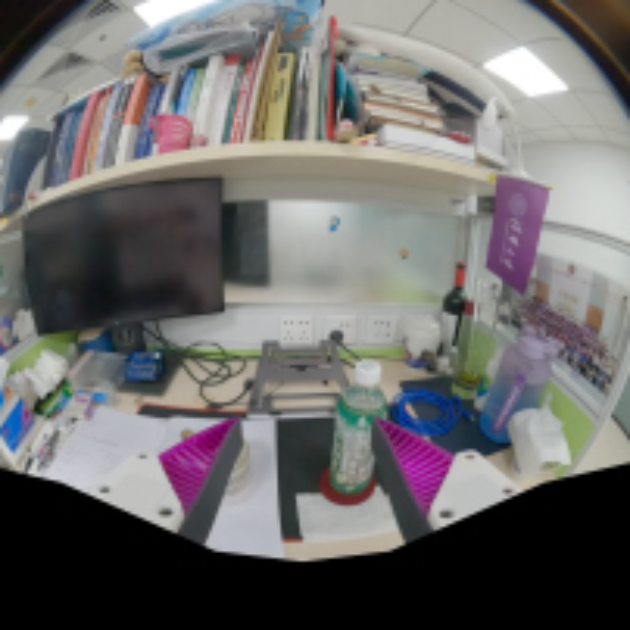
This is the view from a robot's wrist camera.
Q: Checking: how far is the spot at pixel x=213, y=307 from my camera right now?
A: Around 613 mm
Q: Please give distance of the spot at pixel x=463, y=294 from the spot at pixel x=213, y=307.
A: Around 641 mm
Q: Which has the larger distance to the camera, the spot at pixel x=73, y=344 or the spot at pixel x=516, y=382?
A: The spot at pixel x=73, y=344
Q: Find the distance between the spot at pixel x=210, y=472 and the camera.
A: Around 90 mm
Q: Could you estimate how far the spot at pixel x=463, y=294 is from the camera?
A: Around 659 mm
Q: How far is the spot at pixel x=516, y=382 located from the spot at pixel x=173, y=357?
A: Around 799 mm
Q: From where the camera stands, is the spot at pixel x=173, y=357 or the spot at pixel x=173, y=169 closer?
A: The spot at pixel x=173, y=169
